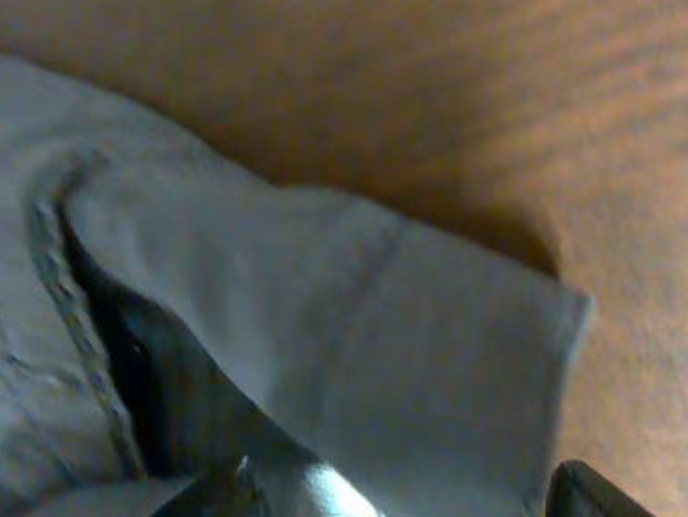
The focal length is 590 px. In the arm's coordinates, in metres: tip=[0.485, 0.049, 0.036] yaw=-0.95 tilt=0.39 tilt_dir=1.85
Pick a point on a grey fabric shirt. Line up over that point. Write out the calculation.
Grey fabric shirt: pixel (380, 332)
Spot straight below the gripper: (433, 435)
Offset right in the picture ≈ -0.013 m
Offset up in the picture ≈ 0.017 m
Picture right, in the arm's axes = (cos(yaw), sin(yaw)) = (cos(-0.95), sin(-0.95)) = (0.582, -0.813)
Picture up, in the arm's axes = (-sin(yaw), cos(yaw)) = (0.813, 0.582)
Move = offset right × picture right + offset up × picture up = -0.013 × (0.582, -0.813) + 0.017 × (0.813, 0.582) = (0.006, 0.020) m
New position = tip + move = (0.485, 0.049) + (0.006, 0.020) = (0.491, 0.069) m
Length of the move = √(0.006² + 0.020²) = 0.021 m
Lined up to begin with (within 0.02 m)? 0.021 ≥ 0.02, so no
